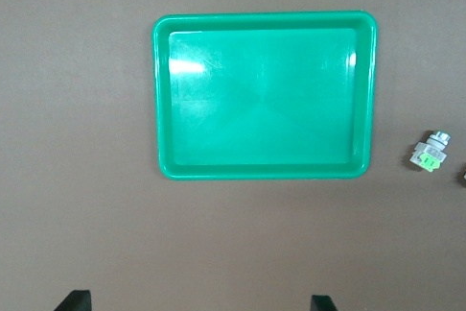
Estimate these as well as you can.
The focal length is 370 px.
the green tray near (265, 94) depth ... 0.595 metres
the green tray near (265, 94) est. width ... 0.336 metres
